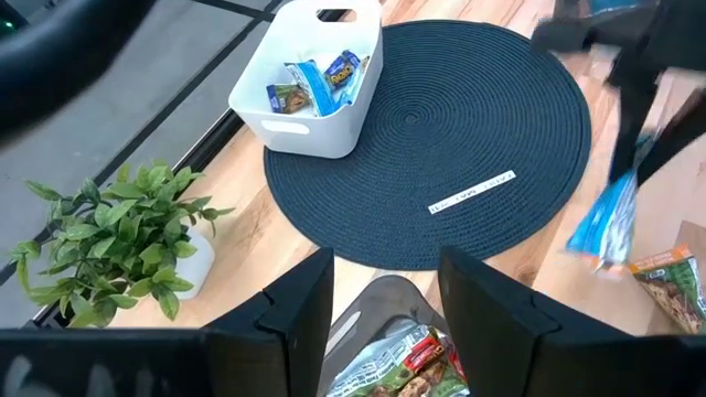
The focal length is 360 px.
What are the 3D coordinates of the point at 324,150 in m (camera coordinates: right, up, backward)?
(-0.035, 0.059, -0.412)

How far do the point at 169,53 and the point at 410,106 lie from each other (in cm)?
223.3

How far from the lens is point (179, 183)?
1.091 ft

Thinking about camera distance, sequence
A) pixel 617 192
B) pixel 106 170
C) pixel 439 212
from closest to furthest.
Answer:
1. pixel 617 192
2. pixel 439 212
3. pixel 106 170

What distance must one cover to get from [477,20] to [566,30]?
0.314 meters

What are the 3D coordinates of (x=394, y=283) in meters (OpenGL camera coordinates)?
(0.030, -0.062, -0.271)

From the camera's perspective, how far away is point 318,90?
1.442ft

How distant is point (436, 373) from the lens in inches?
10.47

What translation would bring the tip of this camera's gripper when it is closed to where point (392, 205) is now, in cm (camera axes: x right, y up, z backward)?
(3.0, 1.5, -27.7)

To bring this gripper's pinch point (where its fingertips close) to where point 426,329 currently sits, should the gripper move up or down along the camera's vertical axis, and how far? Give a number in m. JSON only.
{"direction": "down", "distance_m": 0.078}

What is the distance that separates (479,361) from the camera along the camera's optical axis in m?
0.079

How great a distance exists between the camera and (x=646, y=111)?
0.226 metres

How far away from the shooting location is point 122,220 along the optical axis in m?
0.273

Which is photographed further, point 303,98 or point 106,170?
point 106,170

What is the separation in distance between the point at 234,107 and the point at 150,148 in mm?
1673

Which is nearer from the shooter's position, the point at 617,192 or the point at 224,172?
the point at 617,192

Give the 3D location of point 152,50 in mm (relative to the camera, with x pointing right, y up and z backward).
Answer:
(-1263, 948, -2207)

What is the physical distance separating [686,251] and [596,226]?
0.105 metres

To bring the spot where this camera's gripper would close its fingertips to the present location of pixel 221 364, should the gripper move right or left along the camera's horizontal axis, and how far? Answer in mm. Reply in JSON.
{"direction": "left", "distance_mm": 24}

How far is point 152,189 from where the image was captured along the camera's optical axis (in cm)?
29.3

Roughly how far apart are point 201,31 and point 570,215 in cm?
244.5

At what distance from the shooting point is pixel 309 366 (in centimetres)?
7.6

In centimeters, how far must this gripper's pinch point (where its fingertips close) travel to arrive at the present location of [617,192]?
22.9

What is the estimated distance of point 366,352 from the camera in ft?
0.916

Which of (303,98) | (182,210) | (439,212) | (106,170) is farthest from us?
(106,170)

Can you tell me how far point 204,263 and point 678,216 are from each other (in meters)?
0.464

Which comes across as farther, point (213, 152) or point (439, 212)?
point (213, 152)
